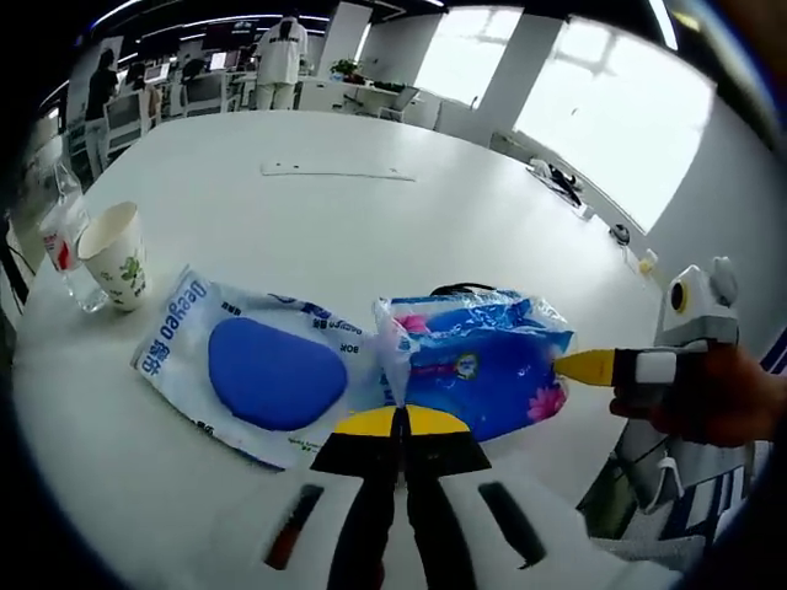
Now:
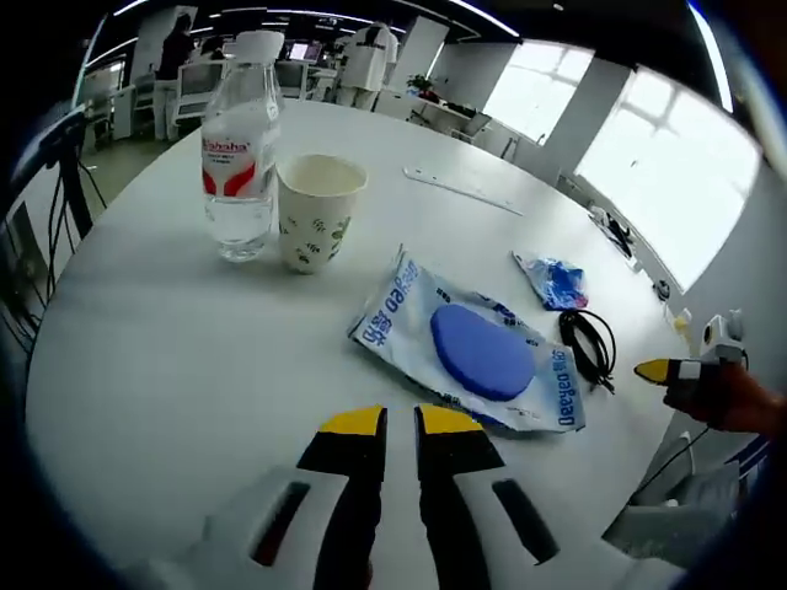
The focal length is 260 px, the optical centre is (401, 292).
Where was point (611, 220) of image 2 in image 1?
[554, 170]
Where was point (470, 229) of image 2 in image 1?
[315, 214]
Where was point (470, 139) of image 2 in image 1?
[399, 115]
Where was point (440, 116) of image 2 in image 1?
[369, 97]
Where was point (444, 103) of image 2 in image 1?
[371, 83]
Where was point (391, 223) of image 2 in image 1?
[214, 235]
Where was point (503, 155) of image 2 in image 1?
[435, 125]
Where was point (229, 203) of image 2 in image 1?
[65, 275]
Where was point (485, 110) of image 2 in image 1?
[415, 83]
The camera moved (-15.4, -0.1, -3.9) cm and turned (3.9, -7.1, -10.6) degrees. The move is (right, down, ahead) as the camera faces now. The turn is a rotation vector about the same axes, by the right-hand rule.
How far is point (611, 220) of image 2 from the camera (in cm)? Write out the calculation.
Same point in image 1: (554, 170)
Lens distortion: too large to triangulate
Depth by eye ≈ 125.7 cm
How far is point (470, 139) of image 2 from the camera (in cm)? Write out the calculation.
Same point in image 1: (399, 115)
Lens distortion: too large to triangulate
Depth by eye ≈ 257.8 cm
